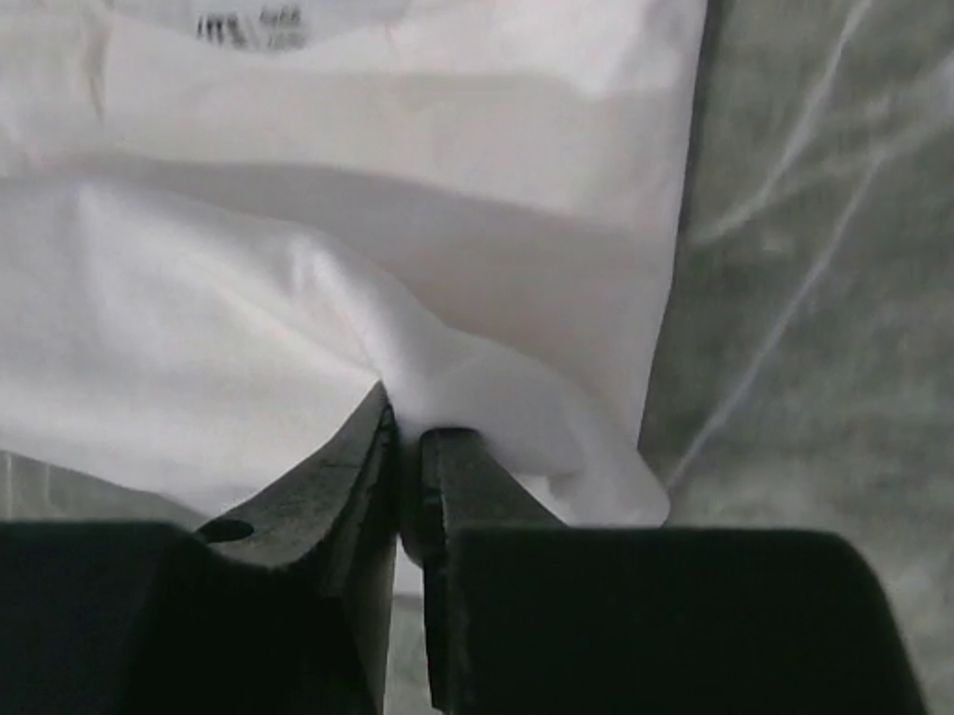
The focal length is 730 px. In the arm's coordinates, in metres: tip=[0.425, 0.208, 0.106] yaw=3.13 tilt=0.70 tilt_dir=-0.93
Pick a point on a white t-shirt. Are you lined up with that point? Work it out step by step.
White t-shirt: at (428, 63)
Going straight down, the gripper lands at: (538, 296)
Error right in the picture ≈ -0.042 m
Error up in the picture ≈ 0.064 m
Picture right, in the arm's axes = (cos(yaw), sin(yaw)) = (cos(3.13), sin(3.13)) = (-1.000, 0.012)
Picture up, in the arm's axes = (-sin(yaw), cos(yaw)) = (-0.012, -1.000)
Move = error right * picture right + error up * picture up = -0.042 * (-1.000, 0.012) + 0.064 * (-0.012, -1.000) = (0.041, -0.065) m
Goal = tip + move = (0.425, 0.208) + (0.041, -0.065) = (0.466, 0.143) m
Distance to move = sqrt(0.041^2 + (-0.065)^2) = 0.077 m
Lined up (within 0.02 m)? 0.077 >= 0.02, so no
